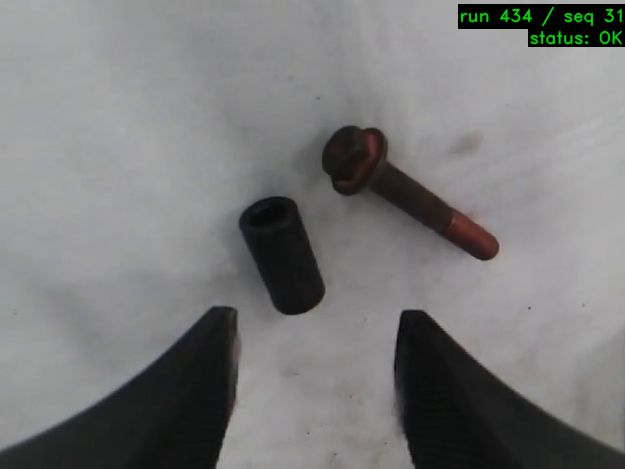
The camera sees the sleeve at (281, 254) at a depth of 13.9 cm.
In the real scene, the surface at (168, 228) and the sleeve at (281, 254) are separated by 3.6 cm, point to point.
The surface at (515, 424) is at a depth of 7.0 cm.
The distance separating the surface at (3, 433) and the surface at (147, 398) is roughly 14.0 cm.
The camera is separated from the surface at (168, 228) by 14.6 cm.
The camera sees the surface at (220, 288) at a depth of 16.1 cm.
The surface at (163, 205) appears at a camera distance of 14.2 cm.
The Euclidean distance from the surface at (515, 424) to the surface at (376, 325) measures 11.6 cm.
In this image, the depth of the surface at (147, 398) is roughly 7.6 cm.
